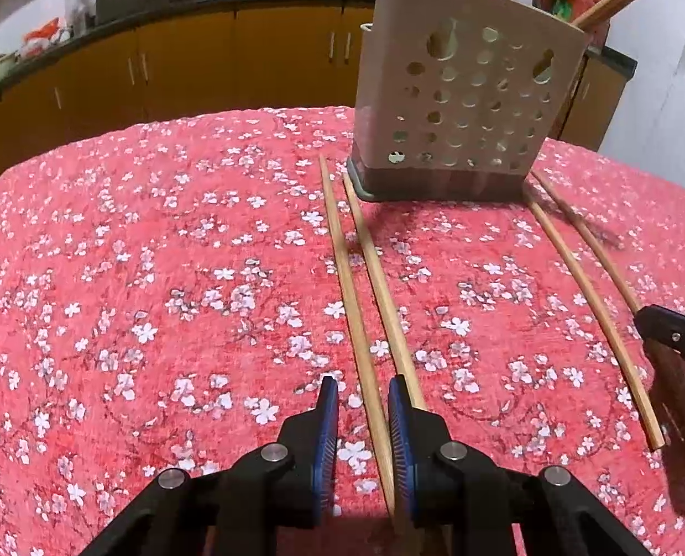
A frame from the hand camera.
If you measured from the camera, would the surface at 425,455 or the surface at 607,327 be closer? The surface at 425,455
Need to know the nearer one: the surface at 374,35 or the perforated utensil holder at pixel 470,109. The surface at 374,35
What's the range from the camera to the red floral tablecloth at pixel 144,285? Around 0.156 meters
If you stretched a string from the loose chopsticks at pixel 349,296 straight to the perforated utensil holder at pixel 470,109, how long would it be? Around 0.128 meters
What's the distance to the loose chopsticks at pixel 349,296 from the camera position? Around 0.159 meters
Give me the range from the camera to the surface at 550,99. Around 0.166 meters
